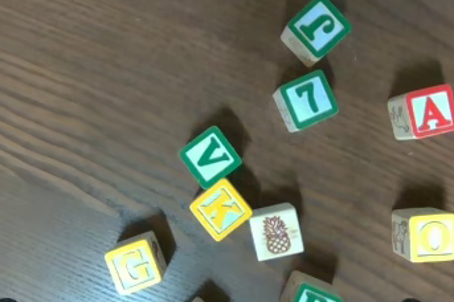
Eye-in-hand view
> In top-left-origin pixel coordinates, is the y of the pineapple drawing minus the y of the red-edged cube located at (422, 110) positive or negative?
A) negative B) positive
B
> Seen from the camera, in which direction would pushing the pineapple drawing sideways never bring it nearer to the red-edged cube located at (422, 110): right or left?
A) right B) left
B
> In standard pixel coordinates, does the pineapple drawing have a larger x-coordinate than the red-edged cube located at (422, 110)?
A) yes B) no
B
